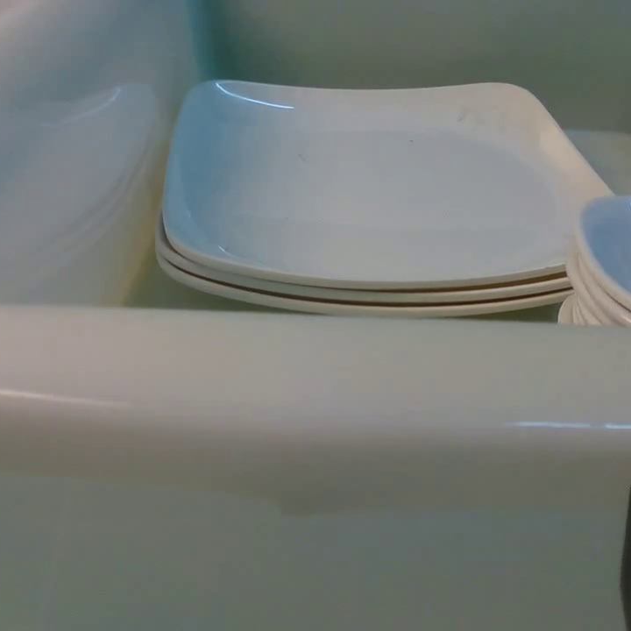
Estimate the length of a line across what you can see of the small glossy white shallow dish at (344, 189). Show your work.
True size ~ 23.3 cm
Edge pixels: (166, 184), (607, 188)
Apparent size = sqrt((607 - 166)**2 + (188 - 184)**2) = 441 px
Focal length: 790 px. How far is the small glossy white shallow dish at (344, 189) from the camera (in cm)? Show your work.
Depth = focal length * true size / apparent size = 790 * 23.3 / 441 = 41.7 cm
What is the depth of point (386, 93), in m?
0.539
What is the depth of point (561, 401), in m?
0.123
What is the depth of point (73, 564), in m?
0.172
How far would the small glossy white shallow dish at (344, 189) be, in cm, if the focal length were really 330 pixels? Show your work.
Depth = focal length * true size / apparent size = 330 * 23.3 / 441 = 17.4 cm
